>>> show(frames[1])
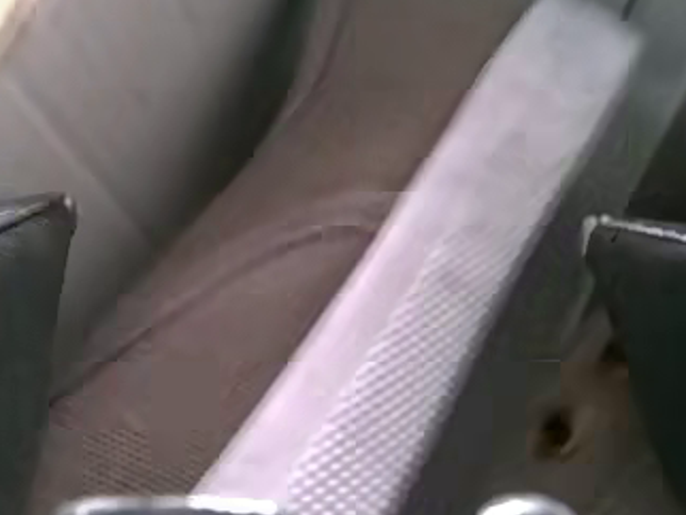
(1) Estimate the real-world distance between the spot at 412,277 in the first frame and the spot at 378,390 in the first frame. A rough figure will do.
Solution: The distance is about 2 cm.
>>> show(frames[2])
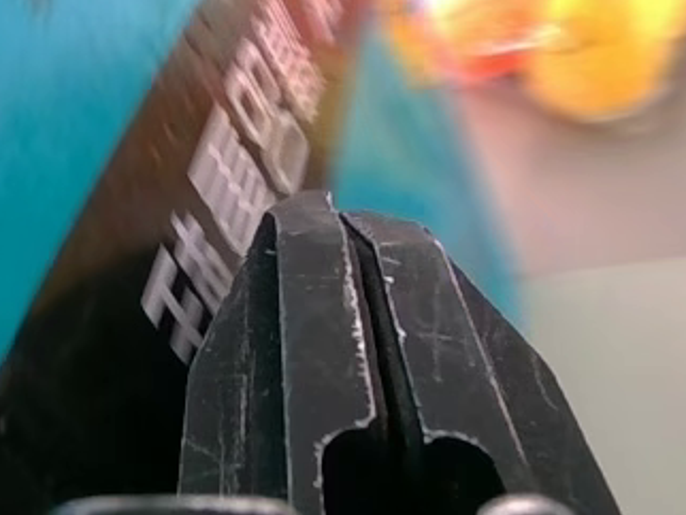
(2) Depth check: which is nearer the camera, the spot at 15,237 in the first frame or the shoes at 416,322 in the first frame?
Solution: Closer: the spot at 15,237 in the first frame
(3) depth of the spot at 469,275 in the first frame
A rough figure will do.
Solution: It's 15 cm away.
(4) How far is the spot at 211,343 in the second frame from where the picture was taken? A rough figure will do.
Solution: I'd estimate 7 cm.
